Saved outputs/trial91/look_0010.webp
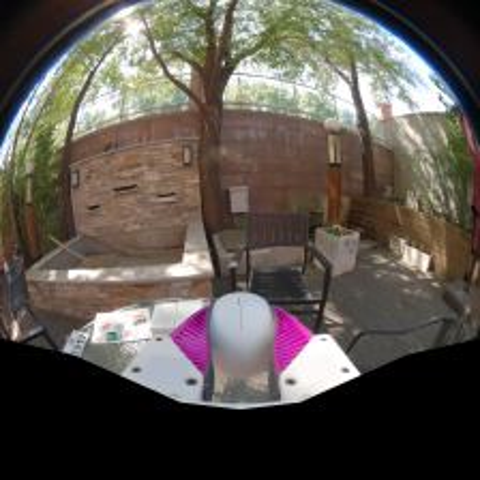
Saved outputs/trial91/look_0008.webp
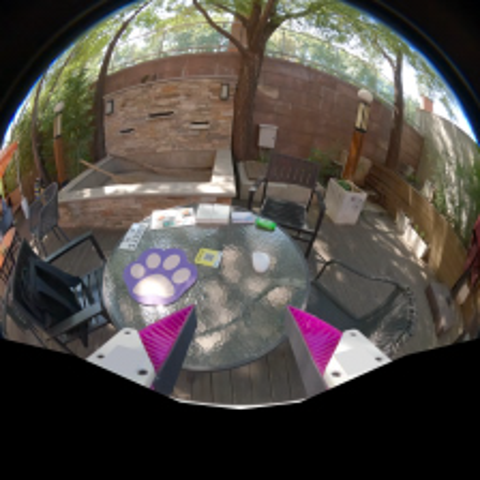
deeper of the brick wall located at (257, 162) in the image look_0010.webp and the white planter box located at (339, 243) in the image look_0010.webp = The brick wall
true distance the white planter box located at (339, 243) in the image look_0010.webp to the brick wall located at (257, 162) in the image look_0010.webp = 2.12 metres
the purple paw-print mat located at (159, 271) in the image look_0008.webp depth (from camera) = 0.61 metres
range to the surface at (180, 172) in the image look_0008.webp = 3.07 metres
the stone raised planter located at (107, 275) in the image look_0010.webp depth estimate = 1.24 metres
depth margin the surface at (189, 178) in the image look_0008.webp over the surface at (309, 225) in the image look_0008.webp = 0.61 metres
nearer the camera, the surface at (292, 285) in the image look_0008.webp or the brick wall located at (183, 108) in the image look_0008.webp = The surface at (292, 285) in the image look_0008.webp
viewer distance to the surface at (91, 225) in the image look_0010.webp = 2.58 metres
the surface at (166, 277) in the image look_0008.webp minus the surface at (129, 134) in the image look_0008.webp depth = -2.04 metres
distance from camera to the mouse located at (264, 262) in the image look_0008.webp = 0.65 metres
